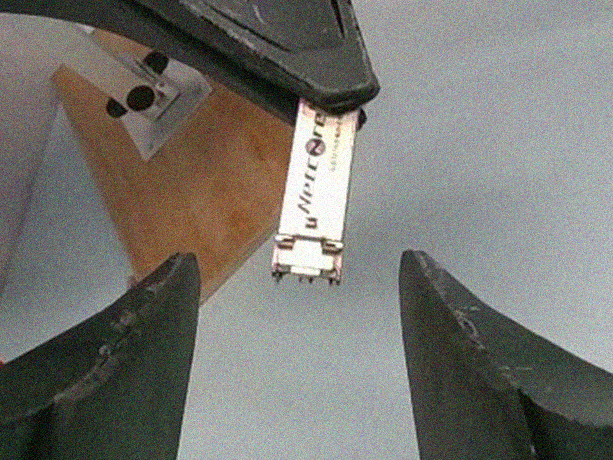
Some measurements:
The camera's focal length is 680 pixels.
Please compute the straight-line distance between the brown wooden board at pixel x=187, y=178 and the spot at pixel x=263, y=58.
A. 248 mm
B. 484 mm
B. 484 mm
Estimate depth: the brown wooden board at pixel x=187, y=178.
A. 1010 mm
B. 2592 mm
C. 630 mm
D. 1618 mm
C. 630 mm
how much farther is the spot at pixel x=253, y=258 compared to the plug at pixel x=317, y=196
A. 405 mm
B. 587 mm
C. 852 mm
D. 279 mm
A. 405 mm
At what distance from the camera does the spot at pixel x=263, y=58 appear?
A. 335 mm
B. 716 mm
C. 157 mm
C. 157 mm
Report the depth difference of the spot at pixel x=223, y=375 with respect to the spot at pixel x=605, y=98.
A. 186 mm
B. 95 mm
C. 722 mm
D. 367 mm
B. 95 mm
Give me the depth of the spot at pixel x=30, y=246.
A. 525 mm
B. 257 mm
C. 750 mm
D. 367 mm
C. 750 mm
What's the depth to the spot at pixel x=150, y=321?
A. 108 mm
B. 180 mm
A. 108 mm
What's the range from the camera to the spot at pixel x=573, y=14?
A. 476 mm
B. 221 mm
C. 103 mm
A. 476 mm
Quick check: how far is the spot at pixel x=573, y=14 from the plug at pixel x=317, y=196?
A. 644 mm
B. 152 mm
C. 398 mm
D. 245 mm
C. 398 mm
